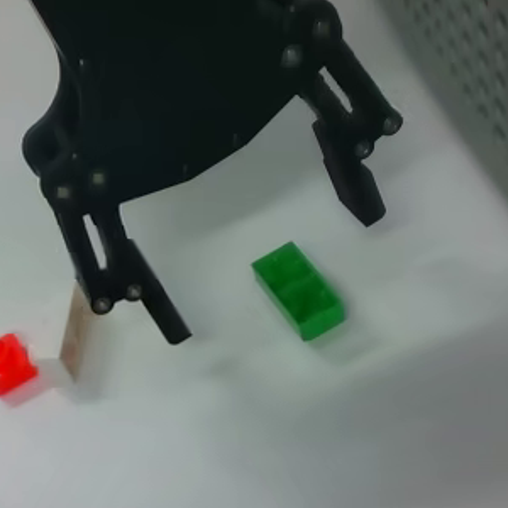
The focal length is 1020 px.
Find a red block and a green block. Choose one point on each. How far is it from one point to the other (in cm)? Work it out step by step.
Red block: at (7, 366), depth: about 33.9 cm
Green block: at (309, 302), depth: about 31.6 cm
Difference in the image plane: about 9.8 cm
Depth difference = 33.9 - 31.6 = 2.3 cm
Distance = sqrt(difference in the image plane^2 + depth difference^2) = sqrt(9.8^2 + 2.3^2) = 10.1 cm
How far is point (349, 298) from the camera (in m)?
0.326
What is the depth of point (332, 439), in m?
0.299
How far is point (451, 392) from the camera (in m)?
0.297
